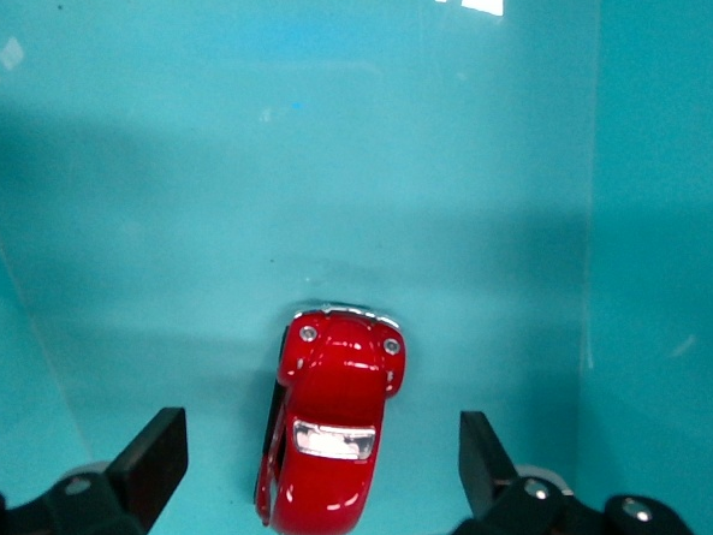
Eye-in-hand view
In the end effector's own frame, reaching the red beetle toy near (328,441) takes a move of 0.1 cm right, 0.7 cm down and 0.1 cm back.
